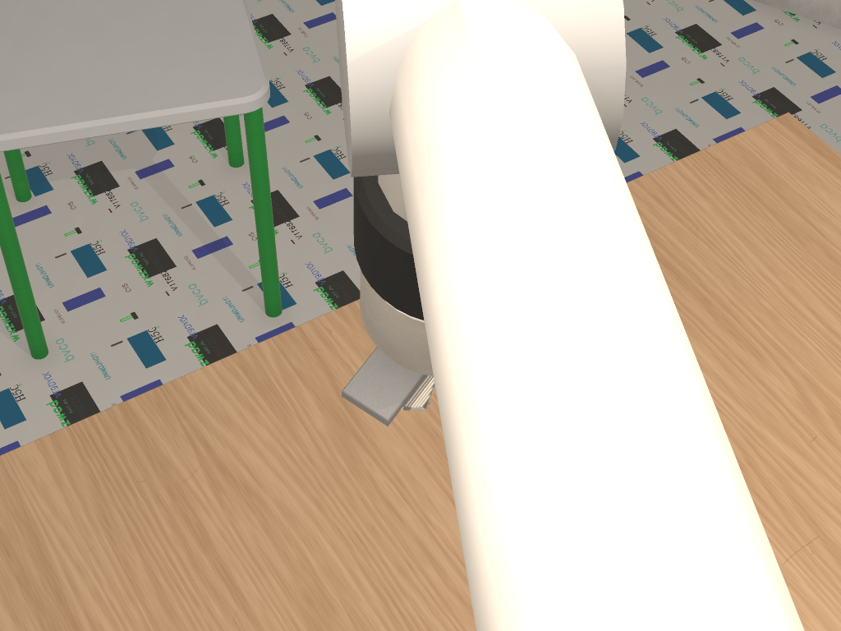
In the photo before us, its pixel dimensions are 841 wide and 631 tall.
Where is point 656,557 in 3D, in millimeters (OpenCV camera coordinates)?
(40, 41, 257)

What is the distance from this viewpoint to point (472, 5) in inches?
17.10

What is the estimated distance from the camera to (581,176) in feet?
1.186

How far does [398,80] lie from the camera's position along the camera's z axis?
0.433 meters

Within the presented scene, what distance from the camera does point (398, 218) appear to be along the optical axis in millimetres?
527

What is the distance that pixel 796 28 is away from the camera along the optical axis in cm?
300.7

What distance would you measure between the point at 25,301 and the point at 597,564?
215.0cm

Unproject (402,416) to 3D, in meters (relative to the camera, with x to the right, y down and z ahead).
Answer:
(-0.014, 0.076, 1.129)

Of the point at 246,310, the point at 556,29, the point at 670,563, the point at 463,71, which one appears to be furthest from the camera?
the point at 246,310

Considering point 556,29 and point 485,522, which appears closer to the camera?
point 485,522

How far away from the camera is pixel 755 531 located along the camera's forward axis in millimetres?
278

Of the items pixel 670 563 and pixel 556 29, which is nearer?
pixel 670 563

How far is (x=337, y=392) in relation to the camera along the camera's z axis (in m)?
1.146

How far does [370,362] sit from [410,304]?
65 mm

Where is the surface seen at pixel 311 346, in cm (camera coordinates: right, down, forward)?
(-8.5, 2.4, 117.8)

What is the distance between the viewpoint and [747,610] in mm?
252

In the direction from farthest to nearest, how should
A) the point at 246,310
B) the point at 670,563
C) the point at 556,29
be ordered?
the point at 246,310
the point at 556,29
the point at 670,563

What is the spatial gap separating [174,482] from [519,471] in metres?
0.832

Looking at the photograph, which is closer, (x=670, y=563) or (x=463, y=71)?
(x=670, y=563)

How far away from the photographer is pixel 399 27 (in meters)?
0.436

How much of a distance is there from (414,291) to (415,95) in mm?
140

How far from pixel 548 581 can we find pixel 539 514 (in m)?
0.016

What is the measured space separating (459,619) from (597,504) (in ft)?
2.497
